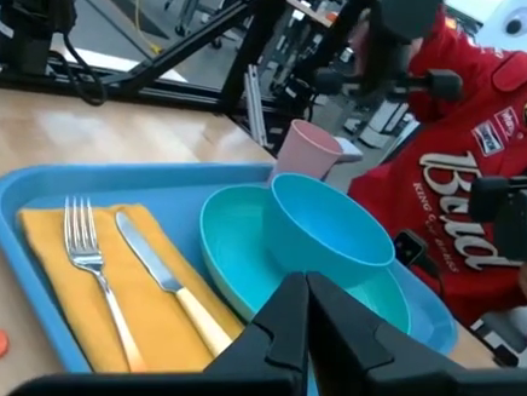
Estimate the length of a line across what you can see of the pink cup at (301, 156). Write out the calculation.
Physical size ≈ 6.9 cm
Edges: (282, 148), (328, 168)
Size in the image = √((328 − 282)² + (168 − 148)²) = 50 px
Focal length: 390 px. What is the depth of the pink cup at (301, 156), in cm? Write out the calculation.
Distance = focal length × physical size ÷ size in the image = 390 × 6.9 ÷ 50 = 53.8 cm
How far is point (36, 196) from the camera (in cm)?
34.1
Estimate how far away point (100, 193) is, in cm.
39.6
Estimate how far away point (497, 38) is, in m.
2.531
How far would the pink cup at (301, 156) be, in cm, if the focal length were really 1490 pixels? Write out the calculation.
Distance = focal length × physical size ÷ size in the image = 1490 × 6.9 ÷ 50 = 205.6 cm
